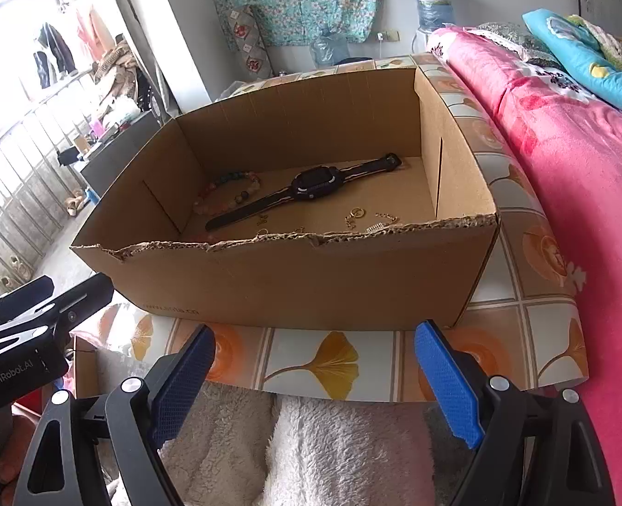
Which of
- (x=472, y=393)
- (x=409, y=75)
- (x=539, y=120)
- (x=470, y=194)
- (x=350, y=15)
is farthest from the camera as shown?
(x=350, y=15)

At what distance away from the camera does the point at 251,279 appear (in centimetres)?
15.5

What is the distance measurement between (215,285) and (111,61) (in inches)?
91.18

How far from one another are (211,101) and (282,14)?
861mm

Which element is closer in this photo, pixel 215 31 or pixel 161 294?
pixel 161 294

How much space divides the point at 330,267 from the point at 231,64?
227.5cm

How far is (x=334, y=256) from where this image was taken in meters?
0.127

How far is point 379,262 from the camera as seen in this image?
126 mm

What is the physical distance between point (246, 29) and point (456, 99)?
1852 mm

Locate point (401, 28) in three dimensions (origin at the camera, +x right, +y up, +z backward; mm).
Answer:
(649, 1610, -1498)

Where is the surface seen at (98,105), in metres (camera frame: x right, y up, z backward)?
(-1.536, 1.061, -1.417)

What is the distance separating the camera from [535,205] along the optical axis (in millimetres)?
223

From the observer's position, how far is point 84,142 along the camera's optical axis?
3.937 feet

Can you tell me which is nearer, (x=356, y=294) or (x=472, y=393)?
(x=472, y=393)

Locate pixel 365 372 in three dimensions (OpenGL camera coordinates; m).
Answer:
(0.037, -0.081, -0.180)

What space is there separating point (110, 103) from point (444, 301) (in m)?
2.191

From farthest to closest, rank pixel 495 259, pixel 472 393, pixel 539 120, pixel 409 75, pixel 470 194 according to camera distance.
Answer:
pixel 539 120, pixel 409 75, pixel 495 259, pixel 470 194, pixel 472 393

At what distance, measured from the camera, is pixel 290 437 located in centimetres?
18.8

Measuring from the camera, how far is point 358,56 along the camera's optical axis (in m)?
1.702

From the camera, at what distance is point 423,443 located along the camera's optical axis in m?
0.180

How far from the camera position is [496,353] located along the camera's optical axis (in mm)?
158

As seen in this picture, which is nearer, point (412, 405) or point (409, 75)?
point (412, 405)

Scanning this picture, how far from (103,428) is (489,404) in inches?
4.40
